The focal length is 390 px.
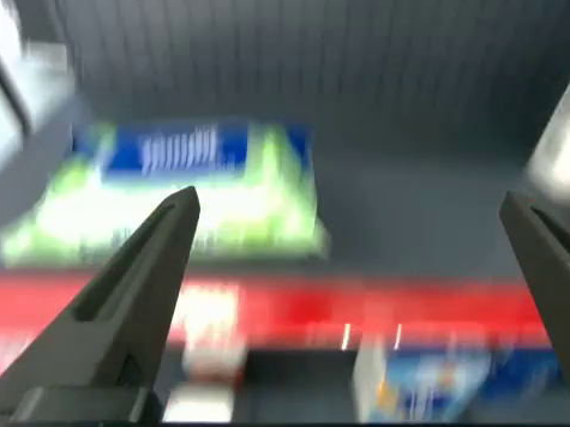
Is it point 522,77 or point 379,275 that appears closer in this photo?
point 379,275

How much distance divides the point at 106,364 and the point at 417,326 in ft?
0.83

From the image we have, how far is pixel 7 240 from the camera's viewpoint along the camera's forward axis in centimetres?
26.0

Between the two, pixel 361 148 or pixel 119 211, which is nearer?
pixel 119 211

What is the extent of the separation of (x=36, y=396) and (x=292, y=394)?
657 millimetres

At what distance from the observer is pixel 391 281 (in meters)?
0.29

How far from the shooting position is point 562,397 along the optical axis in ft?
2.19

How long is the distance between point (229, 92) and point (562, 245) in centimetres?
50.2

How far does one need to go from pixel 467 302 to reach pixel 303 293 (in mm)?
125

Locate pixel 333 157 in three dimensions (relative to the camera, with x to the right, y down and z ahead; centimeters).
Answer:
(5.1, -5.9, 41.6)

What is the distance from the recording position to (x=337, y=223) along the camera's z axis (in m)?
0.34

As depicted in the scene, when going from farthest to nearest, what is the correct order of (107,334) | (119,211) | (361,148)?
(361,148) > (119,211) > (107,334)

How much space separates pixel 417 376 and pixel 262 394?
0.28 meters

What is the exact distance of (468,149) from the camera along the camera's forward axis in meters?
0.44

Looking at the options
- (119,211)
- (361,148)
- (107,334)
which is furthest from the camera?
(361,148)

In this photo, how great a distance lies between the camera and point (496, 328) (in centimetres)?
28.1

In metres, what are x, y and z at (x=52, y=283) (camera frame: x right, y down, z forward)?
(-0.152, 0.046, 0.272)

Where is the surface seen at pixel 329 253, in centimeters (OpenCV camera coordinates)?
(3.6, 3.2, 31.2)

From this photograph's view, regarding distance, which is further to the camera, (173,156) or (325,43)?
(325,43)

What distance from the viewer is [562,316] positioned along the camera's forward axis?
0.09 metres

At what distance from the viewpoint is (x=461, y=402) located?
1.831 ft

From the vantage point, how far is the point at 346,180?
38.6cm

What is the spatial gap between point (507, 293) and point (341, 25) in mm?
362
